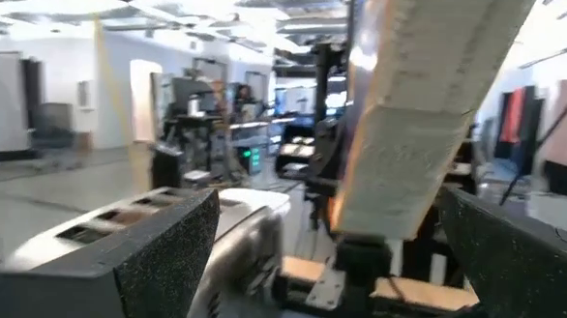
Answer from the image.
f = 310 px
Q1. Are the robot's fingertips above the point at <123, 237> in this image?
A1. yes

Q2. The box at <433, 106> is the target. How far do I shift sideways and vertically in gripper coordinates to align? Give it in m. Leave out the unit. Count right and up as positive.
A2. (+0.042, +0.027)

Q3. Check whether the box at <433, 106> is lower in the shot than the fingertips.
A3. no

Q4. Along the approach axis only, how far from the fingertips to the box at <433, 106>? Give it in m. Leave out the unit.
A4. 0.034

